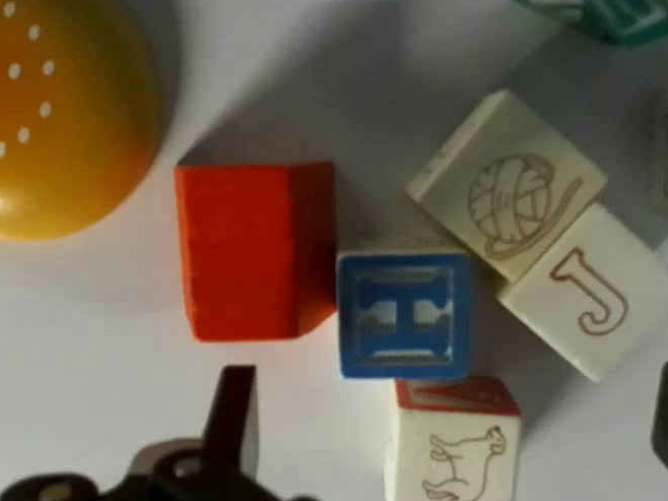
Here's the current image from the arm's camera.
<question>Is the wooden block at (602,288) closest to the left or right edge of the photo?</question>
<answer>right</answer>
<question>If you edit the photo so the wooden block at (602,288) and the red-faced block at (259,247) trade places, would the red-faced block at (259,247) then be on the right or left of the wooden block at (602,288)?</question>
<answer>right</answer>
